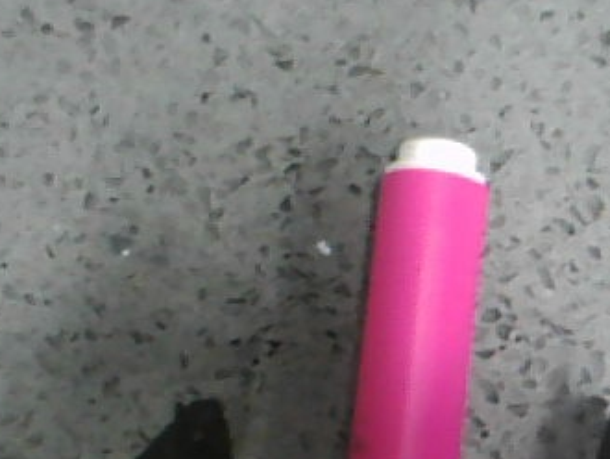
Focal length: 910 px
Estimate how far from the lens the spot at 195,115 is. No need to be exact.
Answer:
Roughly 6 in from the viewpoint.
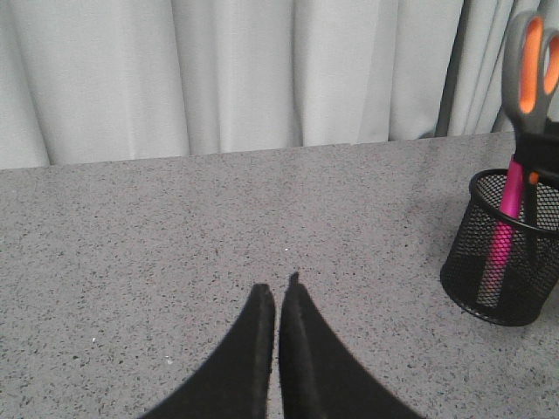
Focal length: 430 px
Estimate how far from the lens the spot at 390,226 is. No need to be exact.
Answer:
Roughly 18 in from the viewpoint.
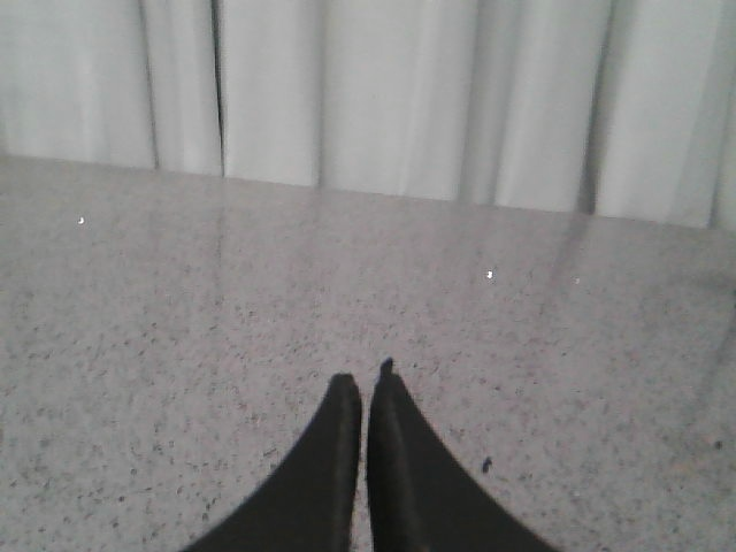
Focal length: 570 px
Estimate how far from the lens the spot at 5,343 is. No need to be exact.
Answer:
Roughly 12 in from the viewpoint.
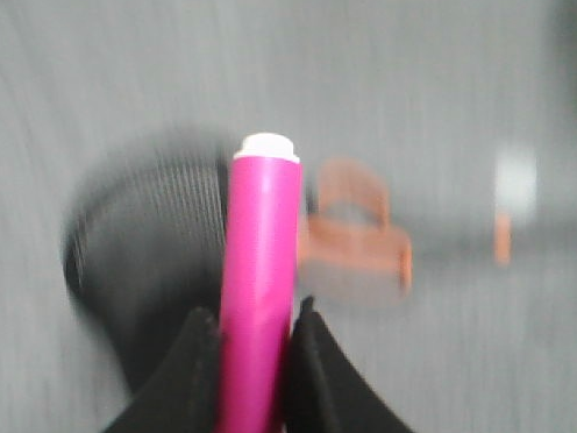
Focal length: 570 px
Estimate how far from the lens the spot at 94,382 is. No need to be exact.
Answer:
Roughly 12 in from the viewpoint.
